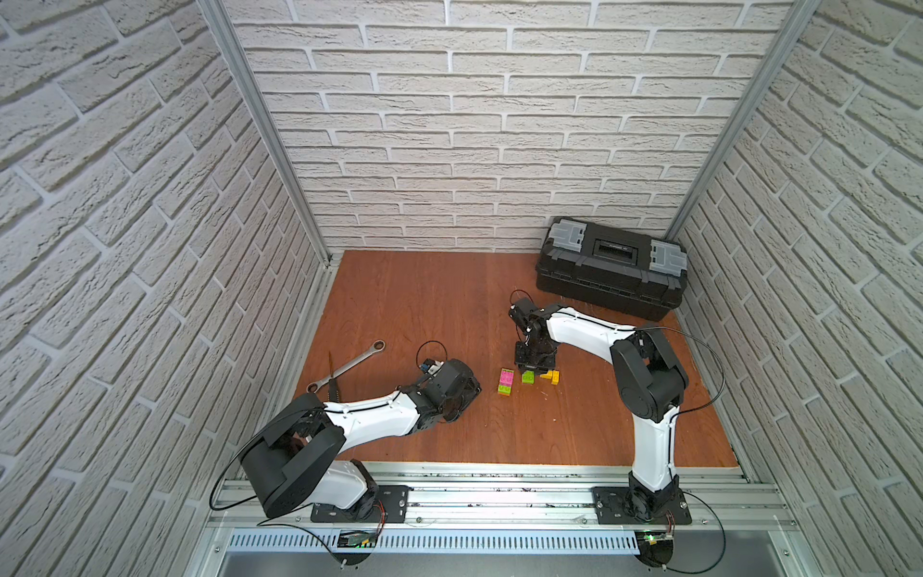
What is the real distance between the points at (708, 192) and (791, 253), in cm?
34.3
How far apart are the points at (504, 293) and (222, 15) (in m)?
0.940
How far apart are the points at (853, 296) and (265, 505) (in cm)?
97.4
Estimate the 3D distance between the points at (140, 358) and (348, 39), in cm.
74.0
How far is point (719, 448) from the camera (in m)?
0.842
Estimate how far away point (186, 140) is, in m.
0.654
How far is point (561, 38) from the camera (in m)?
0.758
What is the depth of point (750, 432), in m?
0.856
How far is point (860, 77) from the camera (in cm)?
60.6
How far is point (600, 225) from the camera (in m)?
1.142
